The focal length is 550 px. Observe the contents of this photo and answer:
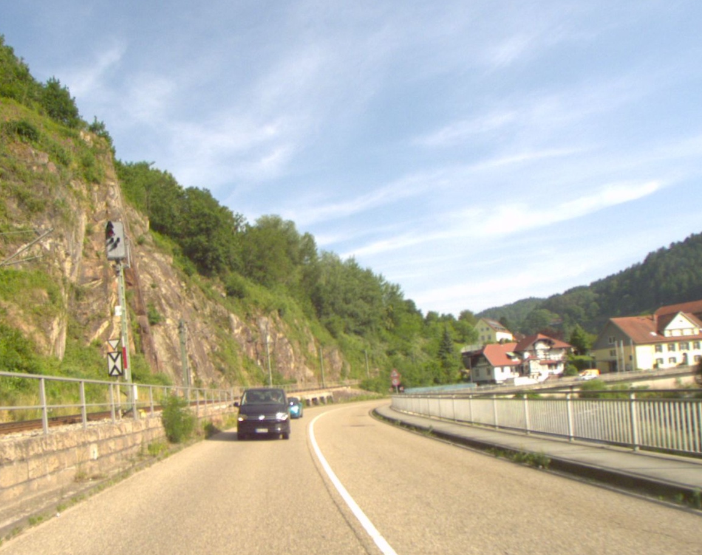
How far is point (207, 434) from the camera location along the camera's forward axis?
20466 millimetres

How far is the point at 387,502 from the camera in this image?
27.6 ft

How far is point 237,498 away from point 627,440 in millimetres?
7904

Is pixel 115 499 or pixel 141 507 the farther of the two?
pixel 115 499

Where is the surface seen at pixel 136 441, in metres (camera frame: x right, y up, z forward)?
(-5.69, -4.21, 13.43)

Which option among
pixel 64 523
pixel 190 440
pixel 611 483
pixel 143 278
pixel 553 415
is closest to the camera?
pixel 64 523

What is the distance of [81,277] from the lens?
41736 mm

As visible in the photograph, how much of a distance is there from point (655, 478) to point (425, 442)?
31.9ft

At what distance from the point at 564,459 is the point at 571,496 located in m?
2.96

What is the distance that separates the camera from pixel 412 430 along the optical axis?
905 inches

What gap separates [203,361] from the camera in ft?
191

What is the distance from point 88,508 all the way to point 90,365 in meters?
31.0

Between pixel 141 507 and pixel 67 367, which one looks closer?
pixel 141 507

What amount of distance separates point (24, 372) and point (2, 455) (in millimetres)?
20555

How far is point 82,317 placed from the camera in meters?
38.9

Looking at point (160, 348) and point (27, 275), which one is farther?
point (160, 348)

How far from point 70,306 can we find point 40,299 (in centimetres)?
471

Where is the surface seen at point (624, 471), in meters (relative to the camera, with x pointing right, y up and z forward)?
(4.60, -3.36, 10.06)

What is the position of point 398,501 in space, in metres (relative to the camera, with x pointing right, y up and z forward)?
(0.75, -3.52, 8.58)

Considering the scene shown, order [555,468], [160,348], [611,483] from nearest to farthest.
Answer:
1. [611,483]
2. [555,468]
3. [160,348]

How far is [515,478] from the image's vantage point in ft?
36.2

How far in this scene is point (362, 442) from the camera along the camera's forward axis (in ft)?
61.8

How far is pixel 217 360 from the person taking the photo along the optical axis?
63.3 metres
